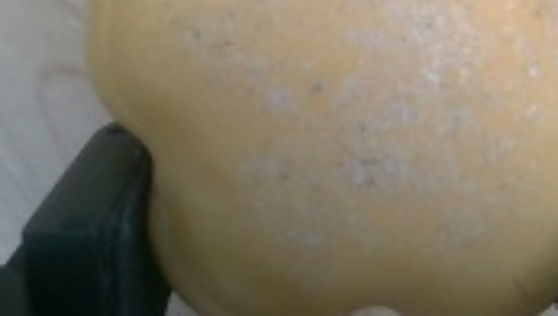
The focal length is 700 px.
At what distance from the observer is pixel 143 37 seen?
0.229ft

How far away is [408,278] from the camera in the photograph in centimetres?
7.6

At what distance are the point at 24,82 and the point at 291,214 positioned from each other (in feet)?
0.217

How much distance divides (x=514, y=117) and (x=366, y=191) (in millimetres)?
17

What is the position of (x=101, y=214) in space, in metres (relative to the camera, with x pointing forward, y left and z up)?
(0.070, 0.017, -0.006)

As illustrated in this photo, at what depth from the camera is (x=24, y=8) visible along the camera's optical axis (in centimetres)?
11.6

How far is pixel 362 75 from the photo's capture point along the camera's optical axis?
0.227ft

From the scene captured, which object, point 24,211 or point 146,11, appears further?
point 24,211

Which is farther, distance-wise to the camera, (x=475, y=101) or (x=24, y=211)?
(x=24, y=211)

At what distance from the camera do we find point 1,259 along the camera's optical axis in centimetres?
12.6

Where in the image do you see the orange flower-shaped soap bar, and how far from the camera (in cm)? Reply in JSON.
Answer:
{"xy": [375, 53], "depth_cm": 6.9}

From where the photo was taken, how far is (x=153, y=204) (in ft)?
0.263

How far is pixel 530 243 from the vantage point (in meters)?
0.075

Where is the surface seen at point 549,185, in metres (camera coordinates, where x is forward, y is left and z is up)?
(0.074, -0.029, -0.003)

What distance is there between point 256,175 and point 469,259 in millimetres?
25

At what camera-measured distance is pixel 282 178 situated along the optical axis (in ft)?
0.237
